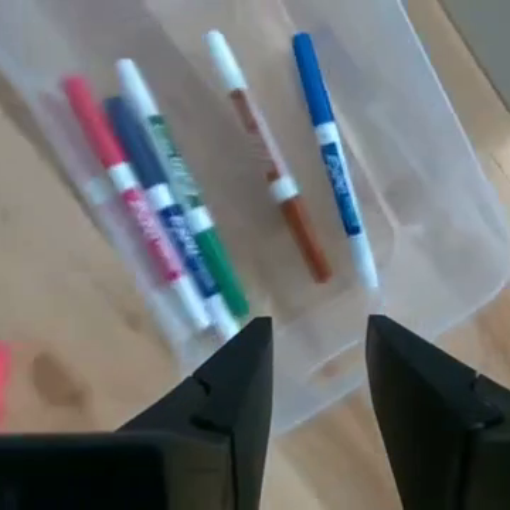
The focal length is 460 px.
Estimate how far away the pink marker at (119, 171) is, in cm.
21.9
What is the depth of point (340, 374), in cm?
25.3
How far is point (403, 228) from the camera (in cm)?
25.6
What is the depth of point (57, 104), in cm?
22.3
